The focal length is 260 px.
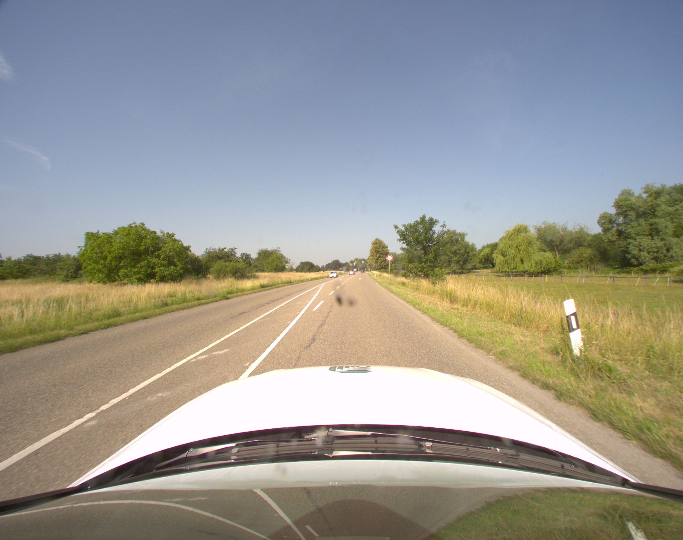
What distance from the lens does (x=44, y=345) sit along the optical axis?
570 cm

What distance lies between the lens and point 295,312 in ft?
31.5

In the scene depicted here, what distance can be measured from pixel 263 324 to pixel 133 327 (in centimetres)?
384

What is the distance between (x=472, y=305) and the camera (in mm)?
9978

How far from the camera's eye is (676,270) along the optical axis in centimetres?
3524

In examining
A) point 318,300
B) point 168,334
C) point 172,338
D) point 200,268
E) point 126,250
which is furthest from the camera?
point 200,268

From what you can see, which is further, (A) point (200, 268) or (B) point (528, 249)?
(B) point (528, 249)

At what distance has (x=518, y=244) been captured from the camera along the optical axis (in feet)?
211

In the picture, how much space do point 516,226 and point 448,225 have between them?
5651 cm

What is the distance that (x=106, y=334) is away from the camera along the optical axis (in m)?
6.59

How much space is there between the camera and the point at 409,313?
29.2 feet

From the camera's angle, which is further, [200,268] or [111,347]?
[200,268]

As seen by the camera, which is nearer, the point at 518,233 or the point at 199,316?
the point at 199,316

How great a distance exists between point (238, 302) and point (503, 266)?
7128 cm

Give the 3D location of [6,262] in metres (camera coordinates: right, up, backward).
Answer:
(-59.83, 1.00, -45.03)

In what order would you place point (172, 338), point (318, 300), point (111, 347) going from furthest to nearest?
point (318, 300) → point (172, 338) → point (111, 347)

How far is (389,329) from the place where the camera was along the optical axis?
6481 mm

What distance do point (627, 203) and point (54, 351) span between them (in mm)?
84371

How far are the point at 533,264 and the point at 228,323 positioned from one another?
241 ft

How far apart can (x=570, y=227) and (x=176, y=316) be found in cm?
10100

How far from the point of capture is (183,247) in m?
31.8

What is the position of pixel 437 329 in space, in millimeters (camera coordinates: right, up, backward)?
(2290, -1512, -6455)

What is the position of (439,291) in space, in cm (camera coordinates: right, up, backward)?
(513, -125, -1413)
